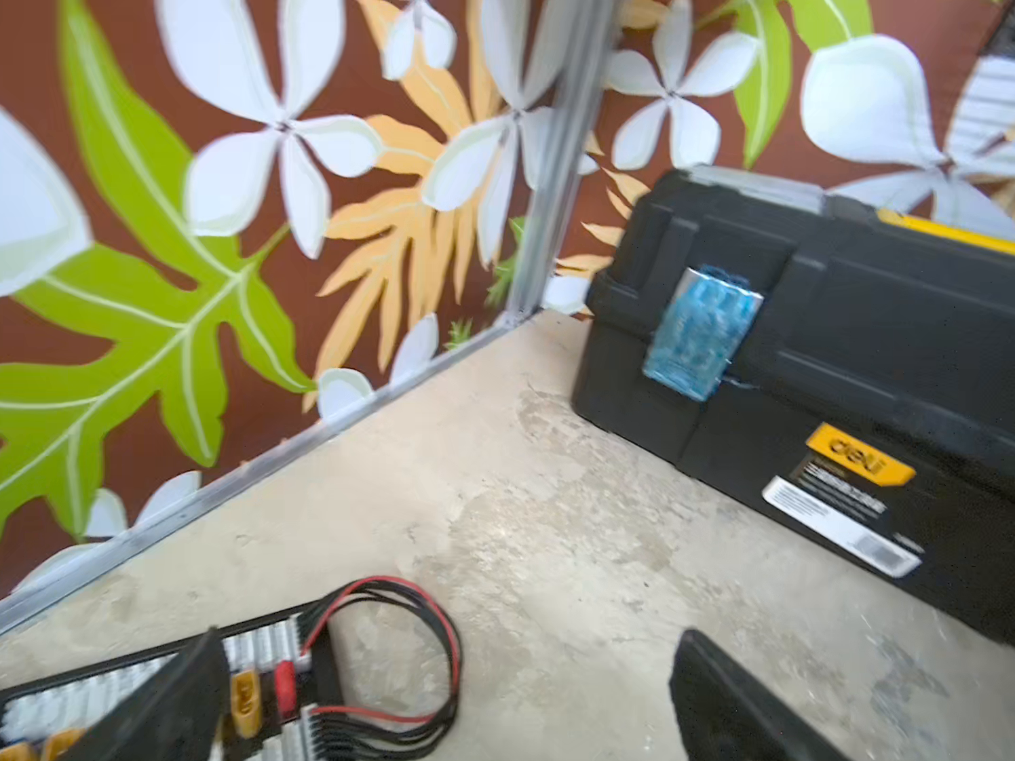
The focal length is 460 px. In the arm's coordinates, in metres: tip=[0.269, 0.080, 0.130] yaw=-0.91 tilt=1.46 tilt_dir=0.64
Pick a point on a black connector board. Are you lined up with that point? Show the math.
Black connector board: at (93, 702)
Where the gripper would land if lowered straight down: below the image
Gap right in the image: about -0.115 m
Gap up in the image: about 0.030 m
Image right, in the arm's axes = (cos(yaw), sin(yaw)) = (cos(-0.91), sin(-0.91)) = (0.614, -0.790)
Image up, in the arm's axes = (-sin(yaw), cos(yaw)) = (0.790, 0.614)
Move = gap right * image right + gap up * image up = -0.115 * (0.614, -0.790) + 0.030 * (0.790, 0.614) = (-0.047, 0.109) m
New position = tip + move = (0.269, 0.080) + (-0.047, 0.109) = (0.222, 0.189) m
Length of the move = sqrt((-0.047)^2 + 0.109^2) = 0.119 m
Lined up (within 0.02 m)? 0.119 >= 0.02, so no
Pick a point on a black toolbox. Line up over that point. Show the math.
Black toolbox: at (866, 353)
Where the gripper would land if lowered straight down: below the image
Gap right in the image: about 0.235 m
Gap up in the image: about 0.178 m
Image right, in the arm's axes = (cos(yaw), sin(yaw)) = (cos(-0.91), sin(-0.91)) = (0.614, -0.790)
Image up, in the arm's axes = (-sin(yaw), cos(yaw)) = (0.790, 0.614)
Move = gap right * image right + gap up * image up = 0.235 * (0.614, -0.790) + 0.178 * (0.790, 0.614) = (0.285, -0.076) m
New position = tip + move = (0.269, 0.080) + (0.285, -0.076) = (0.554, 0.004) m
Length of the move = sqrt(0.285^2 + (-0.076)^2) = 0.295 m
Already lined up (within 0.02 m)? 0.295 >= 0.02, so no
